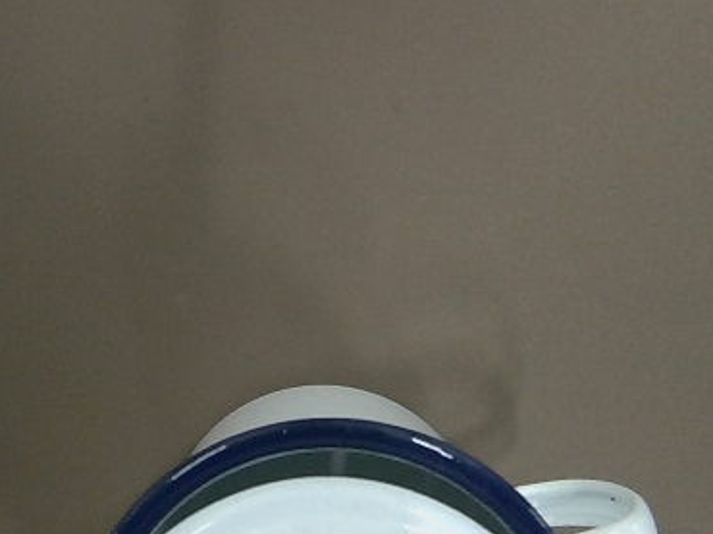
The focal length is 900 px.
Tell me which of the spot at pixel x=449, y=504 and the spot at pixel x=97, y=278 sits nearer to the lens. the spot at pixel x=449, y=504
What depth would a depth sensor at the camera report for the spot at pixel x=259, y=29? 28.7 cm
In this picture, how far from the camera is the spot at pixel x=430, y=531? 15.7 cm
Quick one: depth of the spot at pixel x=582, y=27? 29.3 cm
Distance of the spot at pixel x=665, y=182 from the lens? 29.3 cm
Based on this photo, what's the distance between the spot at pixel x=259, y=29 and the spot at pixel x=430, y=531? 18.3 cm
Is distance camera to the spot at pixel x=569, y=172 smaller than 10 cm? no
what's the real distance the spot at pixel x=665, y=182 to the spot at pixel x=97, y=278 18.2 cm
